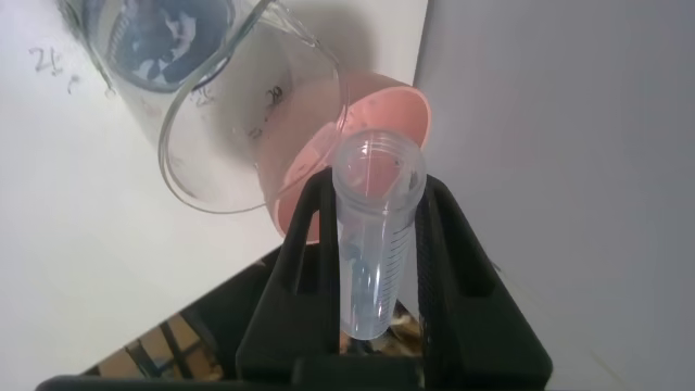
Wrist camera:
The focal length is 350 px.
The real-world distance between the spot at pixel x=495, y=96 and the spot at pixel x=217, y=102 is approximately 22.5 cm.
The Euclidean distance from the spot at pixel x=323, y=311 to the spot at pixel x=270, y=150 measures 17.7 cm.
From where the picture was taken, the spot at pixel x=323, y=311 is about 7.5 cm away.
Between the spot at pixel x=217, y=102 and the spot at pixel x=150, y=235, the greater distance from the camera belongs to the spot at pixel x=150, y=235.
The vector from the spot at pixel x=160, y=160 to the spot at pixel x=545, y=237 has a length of 33.9 cm.
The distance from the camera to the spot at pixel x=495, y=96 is 30.0 cm.
